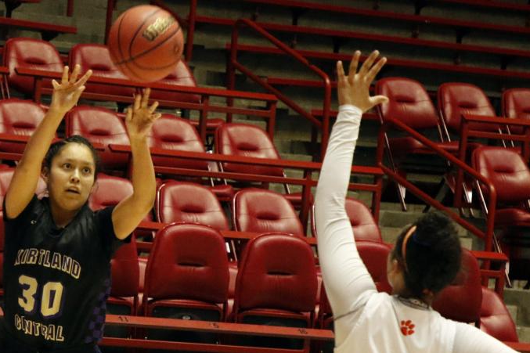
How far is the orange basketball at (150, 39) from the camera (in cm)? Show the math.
Edges: (146, 4), (146, 83)
Real size ≈ 30.5 cm
Size in the image = 83 - 4 = 79 px
Focal length ≈ 2210 px
Distance = focal length · real size / size in the image = 2210 · 30.5 / 79 = 853.2 cm
